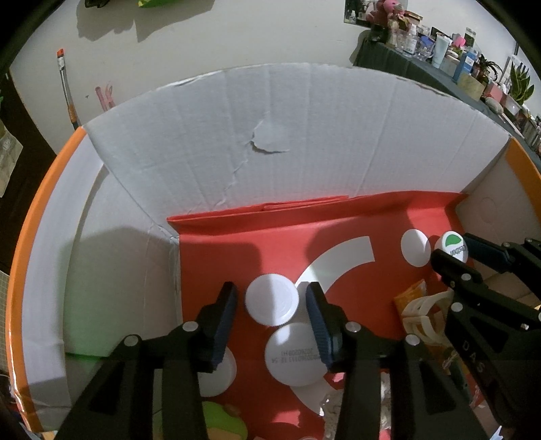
Pick true or false: the orange wrapper at pixel (409, 298) is to the right of the printed date at pixel (294, 354).
1) true
2) false
Answer:
1
Splitting the image down the middle, would the left piece hold less or more of the orange wrapper at pixel (409, 298) than the right piece?
1) less
2) more
Answer:
1
